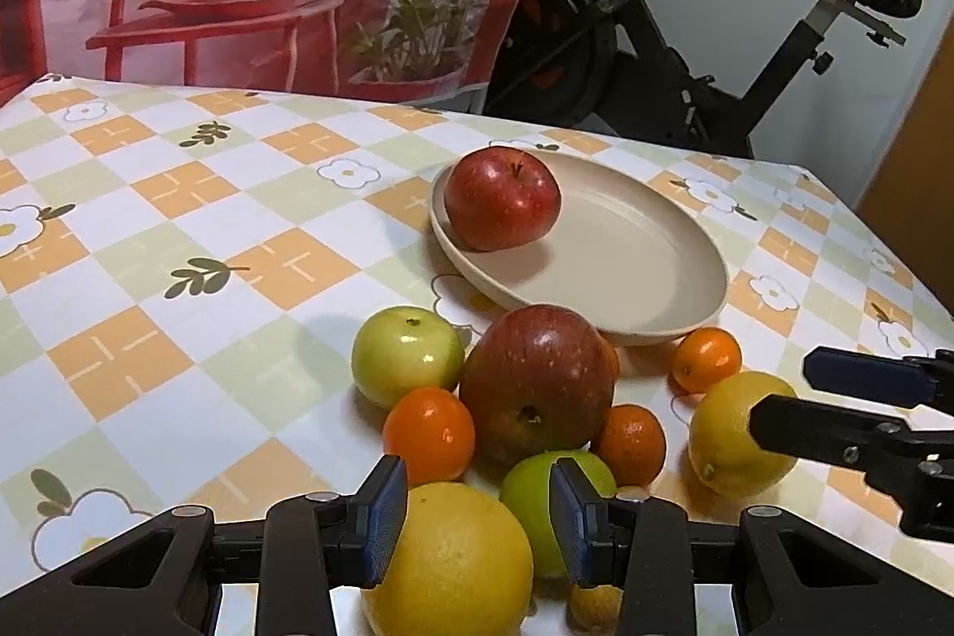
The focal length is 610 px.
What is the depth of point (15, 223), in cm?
30.0
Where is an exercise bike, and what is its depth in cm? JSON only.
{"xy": [561, 68], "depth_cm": 138.6}
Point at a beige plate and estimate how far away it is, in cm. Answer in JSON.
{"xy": [625, 256], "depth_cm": 40.4}
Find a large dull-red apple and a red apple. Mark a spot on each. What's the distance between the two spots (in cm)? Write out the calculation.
Large dull-red apple: at (538, 377), depth: about 23.0 cm
Red apple: at (503, 196), depth: about 33.2 cm
Gap in the image plane: about 9.2 cm
Depth gap = 33.2 - 23.0 = 10.2 cm
Total distance = sqrt(gap in the image plane^2 + depth gap^2) = sqrt(9.2^2 + 10.2^2) = 13.7 cm
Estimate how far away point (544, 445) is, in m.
0.238
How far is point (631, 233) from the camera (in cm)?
42.7
